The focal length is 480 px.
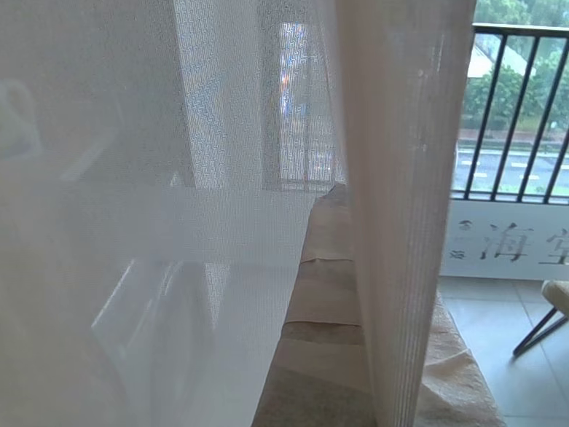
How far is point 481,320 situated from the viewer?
6.022 feet

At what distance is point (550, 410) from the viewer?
5.002 ft

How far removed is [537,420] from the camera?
1.499 metres

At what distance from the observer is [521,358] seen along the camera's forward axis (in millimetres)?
1692

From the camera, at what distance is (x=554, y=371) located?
1.640 m

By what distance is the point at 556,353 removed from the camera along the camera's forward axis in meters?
1.699

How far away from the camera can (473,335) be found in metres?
1.782
